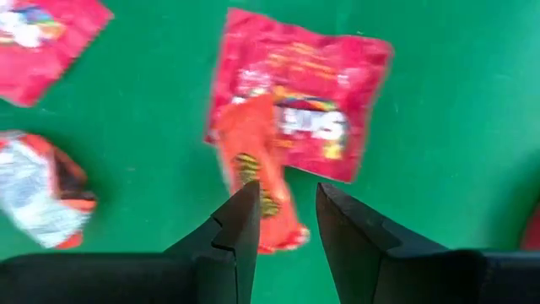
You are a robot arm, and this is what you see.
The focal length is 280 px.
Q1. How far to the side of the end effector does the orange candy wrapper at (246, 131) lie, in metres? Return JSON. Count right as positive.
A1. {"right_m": -0.021}

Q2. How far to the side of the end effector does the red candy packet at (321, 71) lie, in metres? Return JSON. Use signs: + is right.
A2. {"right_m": 0.016}

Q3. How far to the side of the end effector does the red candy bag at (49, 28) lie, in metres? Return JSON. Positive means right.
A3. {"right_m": -0.125}

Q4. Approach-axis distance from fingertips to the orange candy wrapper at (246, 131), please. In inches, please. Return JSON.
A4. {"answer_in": 1.1}

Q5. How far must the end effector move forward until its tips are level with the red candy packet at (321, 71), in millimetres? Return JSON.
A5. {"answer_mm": 46}

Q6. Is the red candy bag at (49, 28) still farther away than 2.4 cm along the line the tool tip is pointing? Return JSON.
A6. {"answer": true}

